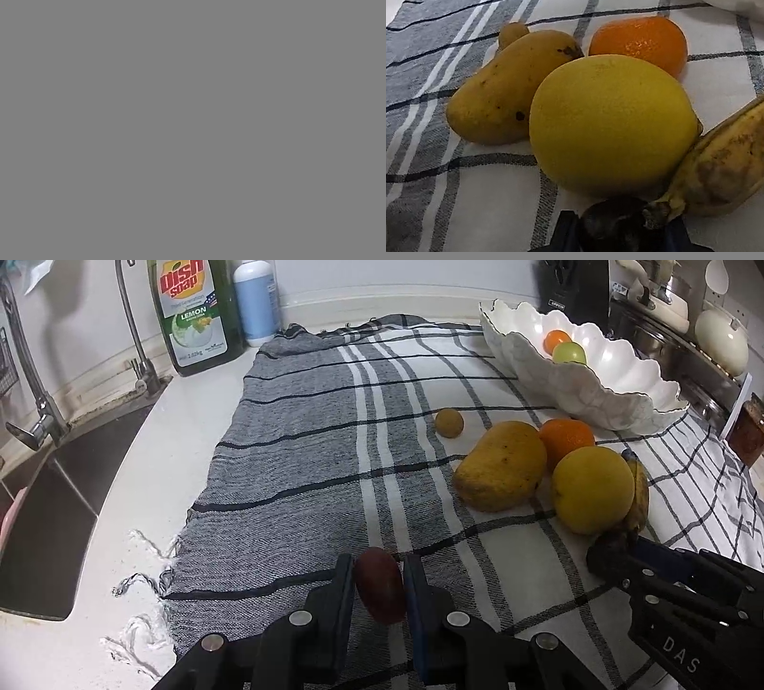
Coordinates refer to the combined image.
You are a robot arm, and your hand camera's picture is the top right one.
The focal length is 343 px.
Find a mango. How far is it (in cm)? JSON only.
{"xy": [509, 93], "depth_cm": 14.8}
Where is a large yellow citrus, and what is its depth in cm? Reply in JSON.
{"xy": [611, 132], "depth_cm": 10.6}
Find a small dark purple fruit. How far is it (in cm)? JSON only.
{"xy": [620, 235], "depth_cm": 10.5}
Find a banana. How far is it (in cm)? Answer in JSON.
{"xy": [750, 154], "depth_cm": 11.5}
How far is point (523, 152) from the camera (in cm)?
16.3
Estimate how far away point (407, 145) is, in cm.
17.9
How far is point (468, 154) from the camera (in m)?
0.168
